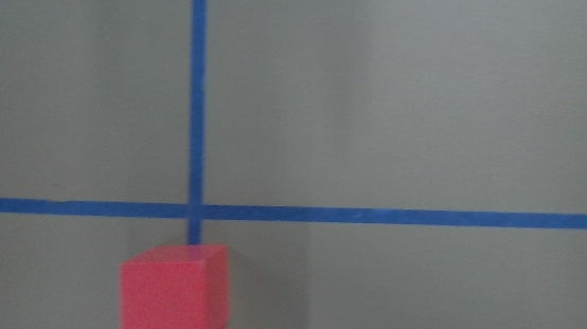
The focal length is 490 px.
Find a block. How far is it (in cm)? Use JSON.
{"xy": [173, 286], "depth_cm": 28.0}
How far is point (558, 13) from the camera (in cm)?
31.8
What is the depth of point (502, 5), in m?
0.320
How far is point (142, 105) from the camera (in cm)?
33.1
